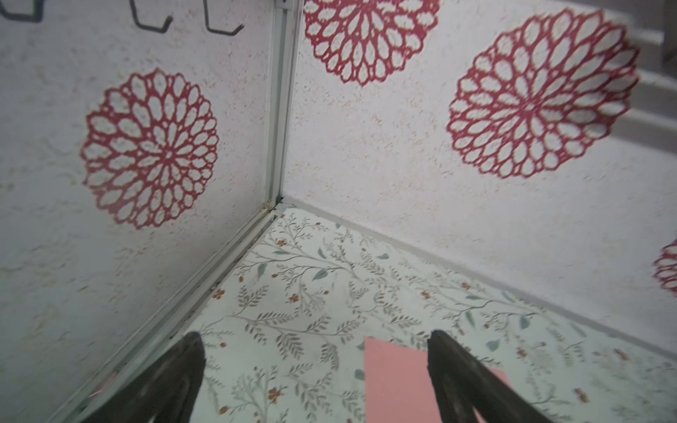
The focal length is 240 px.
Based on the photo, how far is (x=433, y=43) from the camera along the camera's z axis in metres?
0.348

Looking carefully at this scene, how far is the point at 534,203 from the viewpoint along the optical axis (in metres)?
0.399

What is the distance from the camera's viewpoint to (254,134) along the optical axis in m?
0.435

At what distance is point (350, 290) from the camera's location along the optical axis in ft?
1.228

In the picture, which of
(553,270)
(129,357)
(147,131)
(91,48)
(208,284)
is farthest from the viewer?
(553,270)

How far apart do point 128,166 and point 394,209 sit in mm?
432

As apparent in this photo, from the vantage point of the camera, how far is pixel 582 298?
441 millimetres

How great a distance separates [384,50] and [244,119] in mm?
245

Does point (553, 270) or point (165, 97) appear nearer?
point (165, 97)

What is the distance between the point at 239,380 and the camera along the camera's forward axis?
0.259 meters

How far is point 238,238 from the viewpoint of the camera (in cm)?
44.6

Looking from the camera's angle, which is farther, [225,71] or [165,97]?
[225,71]

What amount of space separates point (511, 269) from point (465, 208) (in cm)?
15.5

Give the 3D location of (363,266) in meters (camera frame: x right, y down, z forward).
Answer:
(0.078, 0.094, 0.417)

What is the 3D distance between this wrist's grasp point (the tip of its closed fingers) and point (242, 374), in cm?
22.5

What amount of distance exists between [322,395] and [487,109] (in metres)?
0.435

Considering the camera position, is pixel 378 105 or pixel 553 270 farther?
pixel 553 270

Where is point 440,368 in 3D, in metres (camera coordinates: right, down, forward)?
(0.044, 0.054, 0.086)

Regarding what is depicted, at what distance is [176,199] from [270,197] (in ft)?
0.806

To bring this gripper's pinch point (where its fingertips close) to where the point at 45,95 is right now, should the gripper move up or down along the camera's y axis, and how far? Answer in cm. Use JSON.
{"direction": "up", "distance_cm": 12.7}

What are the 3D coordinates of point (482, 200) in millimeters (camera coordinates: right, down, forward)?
(295, -15, 425)

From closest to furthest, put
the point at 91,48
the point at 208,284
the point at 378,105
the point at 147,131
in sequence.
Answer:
the point at 91,48 < the point at 147,131 < the point at 208,284 < the point at 378,105

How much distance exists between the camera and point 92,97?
0.633 feet

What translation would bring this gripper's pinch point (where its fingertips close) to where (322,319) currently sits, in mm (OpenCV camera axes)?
(6, 92, 235)

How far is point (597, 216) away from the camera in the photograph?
37.7 centimetres

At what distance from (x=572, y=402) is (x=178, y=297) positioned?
546mm

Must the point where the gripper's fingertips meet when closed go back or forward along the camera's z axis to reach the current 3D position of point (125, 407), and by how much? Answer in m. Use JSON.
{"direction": "back", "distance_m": 0.033}
